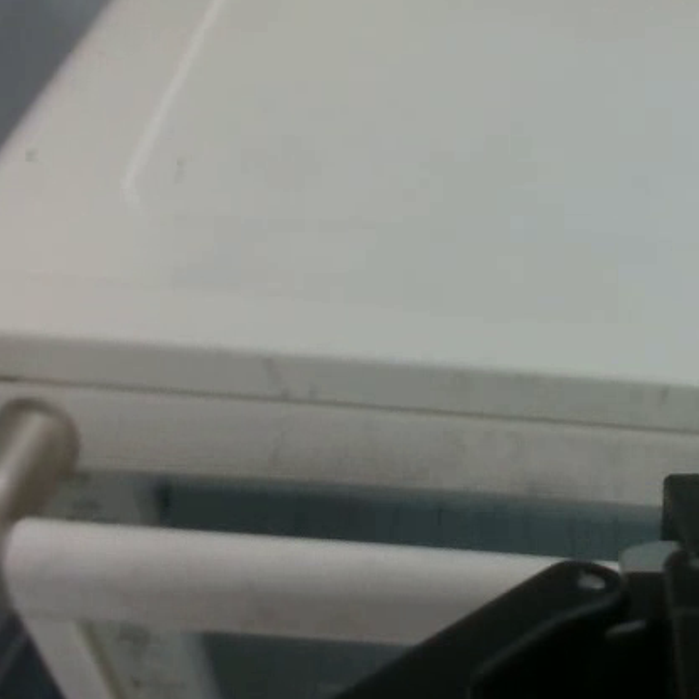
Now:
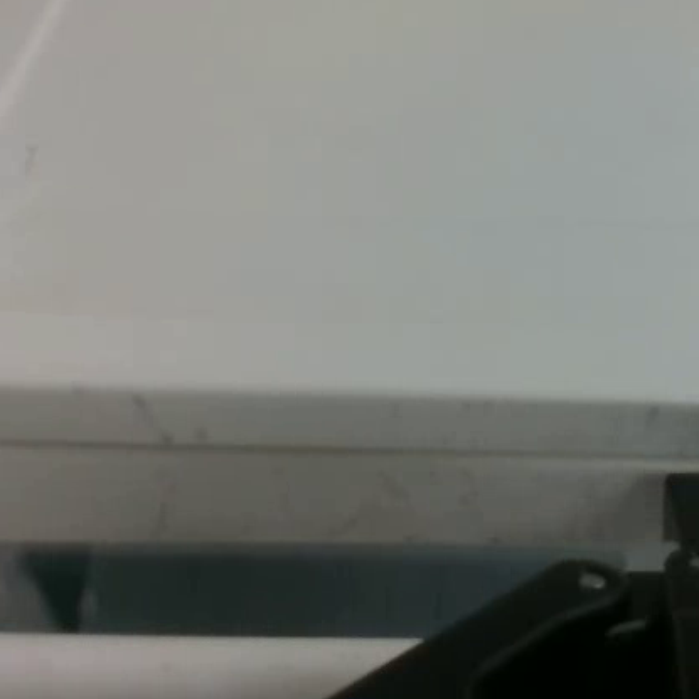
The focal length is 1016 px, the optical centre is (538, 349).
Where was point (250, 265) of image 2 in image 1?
[352, 252]
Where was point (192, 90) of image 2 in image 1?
[306, 110]
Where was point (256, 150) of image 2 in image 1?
[357, 161]
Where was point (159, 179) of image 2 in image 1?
[281, 181]
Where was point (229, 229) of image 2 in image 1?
[336, 224]
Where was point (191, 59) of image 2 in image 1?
[305, 84]
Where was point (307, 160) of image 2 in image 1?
[397, 171]
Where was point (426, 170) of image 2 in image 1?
[493, 183]
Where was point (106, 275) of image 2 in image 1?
[242, 255]
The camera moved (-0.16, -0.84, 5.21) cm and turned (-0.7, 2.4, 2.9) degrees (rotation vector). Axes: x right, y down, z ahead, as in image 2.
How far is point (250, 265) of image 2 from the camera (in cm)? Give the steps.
In image 1: (352, 252)
Lens distortion: small
Corrected for the turn = (352, 252) rotated by (0.7, -2.4, -2.9) degrees = (302, 249)
Shift in x = 302 - 250 = 52 px
Pixels from centre = 302 - 538 = -236 px
Depth = (focal length * move right - pixels from centre * move ahead) / shift = (1016 * (-0.16) - (-236) * 5.21) / 52 = (-162.56 - (-1229.56)) / 52 = 1067 / 52 = 20.5 cm
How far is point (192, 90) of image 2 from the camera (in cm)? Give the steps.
In image 1: (306, 110)
Lens distortion: small
Corrected for the turn = (306, 110) rotated by (0.7, -2.4, -2.9) degrees = (248, 108)
Shift in x = 248 - 192 = 56 px
Pixels from centre = 248 - 538 = -290 px
Depth = (focal length * move right - pixels from centre * move ahead) / shift = (1016 * (-0.16) - (-290) * 5.21) / 56 = (-162.56 - (-1510.9)) / 56 = 1348.34 / 56 = 24.1 cm
